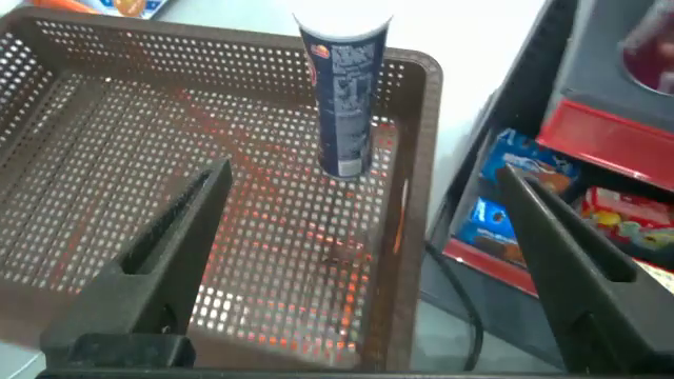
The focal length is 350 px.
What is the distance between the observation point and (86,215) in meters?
0.385

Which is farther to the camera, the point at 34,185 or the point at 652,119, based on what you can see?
the point at 34,185

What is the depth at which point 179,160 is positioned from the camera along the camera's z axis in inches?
16.00

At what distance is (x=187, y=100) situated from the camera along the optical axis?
44.0cm

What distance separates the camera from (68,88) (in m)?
0.456

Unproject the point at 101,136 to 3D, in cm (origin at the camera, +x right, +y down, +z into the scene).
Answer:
(-29.2, -7.2, 42.4)

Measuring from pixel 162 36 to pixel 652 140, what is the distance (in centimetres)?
48.0

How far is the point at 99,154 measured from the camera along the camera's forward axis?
1.362ft

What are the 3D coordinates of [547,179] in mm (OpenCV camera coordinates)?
(342, -24, 556)

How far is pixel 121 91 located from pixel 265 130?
0.685ft

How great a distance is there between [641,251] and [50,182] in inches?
34.23

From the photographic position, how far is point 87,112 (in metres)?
0.440

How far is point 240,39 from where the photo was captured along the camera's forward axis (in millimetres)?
378

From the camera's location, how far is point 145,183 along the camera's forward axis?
1.303 feet

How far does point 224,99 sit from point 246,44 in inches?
3.46

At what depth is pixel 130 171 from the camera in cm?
40.4

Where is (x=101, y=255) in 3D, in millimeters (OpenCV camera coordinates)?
(-252, 66, 365)

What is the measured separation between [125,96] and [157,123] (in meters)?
0.069

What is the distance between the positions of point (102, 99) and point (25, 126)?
0.323 ft

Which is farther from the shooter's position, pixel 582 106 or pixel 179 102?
pixel 179 102
